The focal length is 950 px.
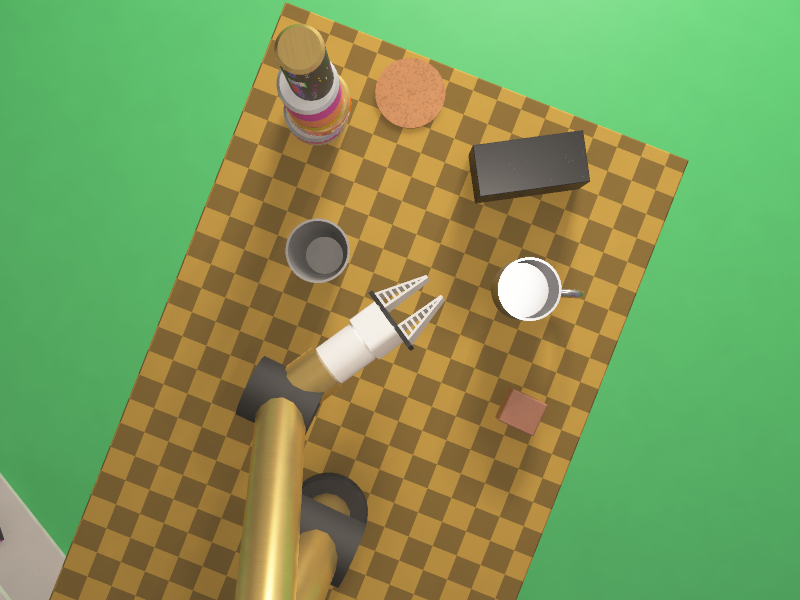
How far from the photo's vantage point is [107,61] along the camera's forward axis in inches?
77.60

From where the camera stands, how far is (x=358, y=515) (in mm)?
1255

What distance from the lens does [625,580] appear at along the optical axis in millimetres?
1962

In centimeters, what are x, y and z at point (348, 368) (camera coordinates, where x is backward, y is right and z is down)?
(-116.7, -6.3, 8.4)

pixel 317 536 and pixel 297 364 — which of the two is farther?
pixel 297 364

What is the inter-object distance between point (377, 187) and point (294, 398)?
0.32 metres

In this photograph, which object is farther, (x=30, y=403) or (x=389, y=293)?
(x=30, y=403)

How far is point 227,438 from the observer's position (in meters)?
1.29

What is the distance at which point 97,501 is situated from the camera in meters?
1.29

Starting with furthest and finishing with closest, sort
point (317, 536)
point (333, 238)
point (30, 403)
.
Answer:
point (30, 403) → point (333, 238) → point (317, 536)

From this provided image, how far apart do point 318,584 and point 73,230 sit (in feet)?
3.96

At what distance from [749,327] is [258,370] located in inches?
47.56

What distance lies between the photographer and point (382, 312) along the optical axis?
1187 mm

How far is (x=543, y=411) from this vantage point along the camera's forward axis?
1.25 meters

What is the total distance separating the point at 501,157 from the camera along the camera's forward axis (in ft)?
3.97

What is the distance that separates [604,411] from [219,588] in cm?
96.4

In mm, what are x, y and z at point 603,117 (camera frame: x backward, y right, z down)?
(-1969, 422, -379)
